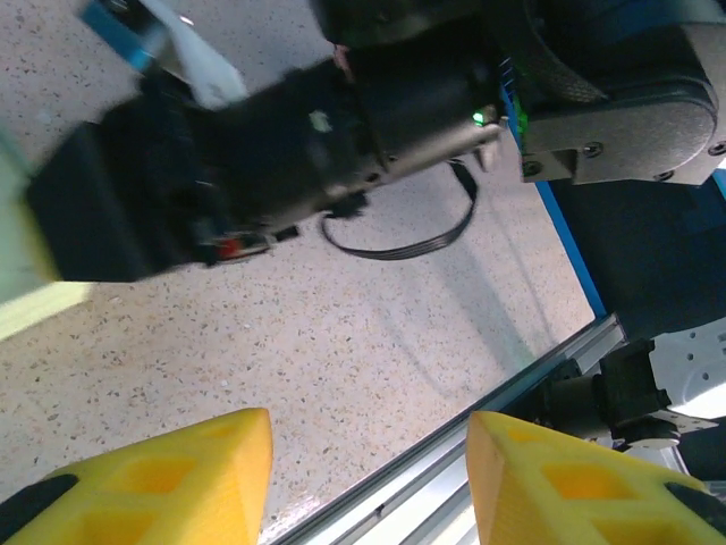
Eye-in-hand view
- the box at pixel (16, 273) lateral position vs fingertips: left by 5.1 inches
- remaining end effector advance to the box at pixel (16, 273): 2.8 inches
